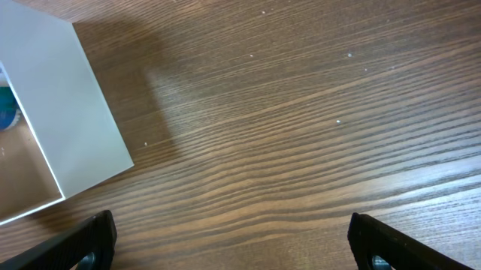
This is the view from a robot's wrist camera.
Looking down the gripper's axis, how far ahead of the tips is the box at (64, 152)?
11.3 centimeters
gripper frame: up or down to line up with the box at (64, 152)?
down
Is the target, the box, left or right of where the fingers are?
left
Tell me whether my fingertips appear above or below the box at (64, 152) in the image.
below
